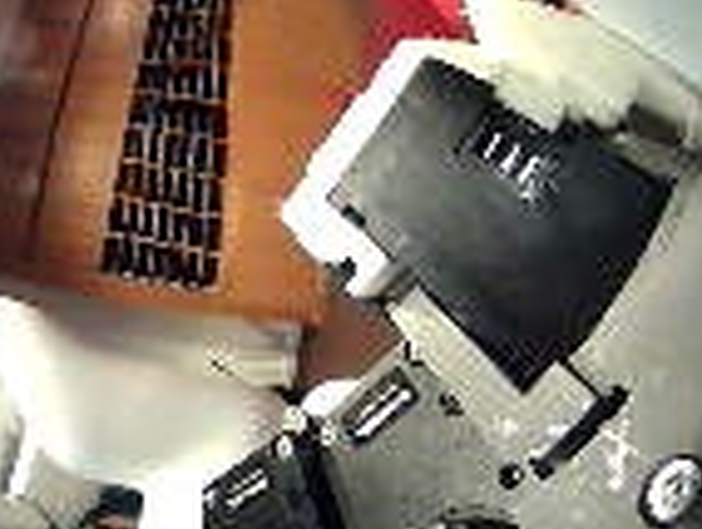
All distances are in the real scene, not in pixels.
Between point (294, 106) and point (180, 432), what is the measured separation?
9.228 feet

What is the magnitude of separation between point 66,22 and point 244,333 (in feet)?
9.159

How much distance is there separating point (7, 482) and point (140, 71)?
9.378 feet

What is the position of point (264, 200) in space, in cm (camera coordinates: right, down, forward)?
(-60.3, -45.1, 265.6)

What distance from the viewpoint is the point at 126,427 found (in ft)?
0.607

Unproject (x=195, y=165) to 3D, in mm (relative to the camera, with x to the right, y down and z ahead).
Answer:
(-1077, -685, 2453)

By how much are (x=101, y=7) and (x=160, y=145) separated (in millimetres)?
1284

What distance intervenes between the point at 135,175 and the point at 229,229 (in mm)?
791

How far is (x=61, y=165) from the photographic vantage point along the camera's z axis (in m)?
2.016

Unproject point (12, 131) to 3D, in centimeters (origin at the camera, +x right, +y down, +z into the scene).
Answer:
(-233.1, -86.2, 179.4)

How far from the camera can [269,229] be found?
268.8 cm

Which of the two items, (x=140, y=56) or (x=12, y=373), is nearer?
(x=12, y=373)

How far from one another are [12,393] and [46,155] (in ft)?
8.848

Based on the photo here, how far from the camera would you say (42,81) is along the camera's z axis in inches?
72.46

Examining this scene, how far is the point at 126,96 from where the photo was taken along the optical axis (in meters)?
2.169

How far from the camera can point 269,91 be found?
8.566ft

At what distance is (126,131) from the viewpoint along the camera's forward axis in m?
2.207

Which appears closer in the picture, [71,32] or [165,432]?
[165,432]

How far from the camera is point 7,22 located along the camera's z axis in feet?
5.052

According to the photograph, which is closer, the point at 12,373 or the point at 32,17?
the point at 12,373

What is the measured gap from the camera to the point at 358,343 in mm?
2215
